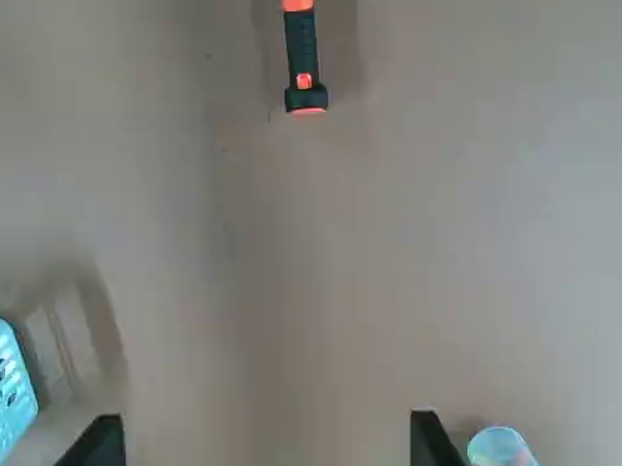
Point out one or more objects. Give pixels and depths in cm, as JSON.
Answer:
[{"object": "scanner", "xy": [297, 28], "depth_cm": 50.0}]

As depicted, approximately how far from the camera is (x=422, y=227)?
625 millimetres

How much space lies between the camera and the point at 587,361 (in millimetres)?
671

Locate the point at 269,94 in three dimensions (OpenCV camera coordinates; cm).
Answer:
(-5.0, -16.5, 58.5)

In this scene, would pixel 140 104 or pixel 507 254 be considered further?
pixel 507 254

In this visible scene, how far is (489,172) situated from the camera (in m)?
0.603

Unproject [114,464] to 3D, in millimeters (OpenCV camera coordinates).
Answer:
(-54, 64, 130)

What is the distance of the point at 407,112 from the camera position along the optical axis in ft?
1.922

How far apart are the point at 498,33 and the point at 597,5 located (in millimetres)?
109

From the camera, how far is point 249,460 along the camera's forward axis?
73.1cm

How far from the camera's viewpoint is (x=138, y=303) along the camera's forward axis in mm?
665

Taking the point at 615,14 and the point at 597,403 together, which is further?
the point at 597,403

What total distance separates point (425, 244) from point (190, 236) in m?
0.306

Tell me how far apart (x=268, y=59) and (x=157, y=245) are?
0.277 meters

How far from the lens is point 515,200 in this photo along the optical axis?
24.10 inches

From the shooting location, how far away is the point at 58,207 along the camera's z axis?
630 millimetres

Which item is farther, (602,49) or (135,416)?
(135,416)

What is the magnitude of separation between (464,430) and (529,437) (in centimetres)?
9.6
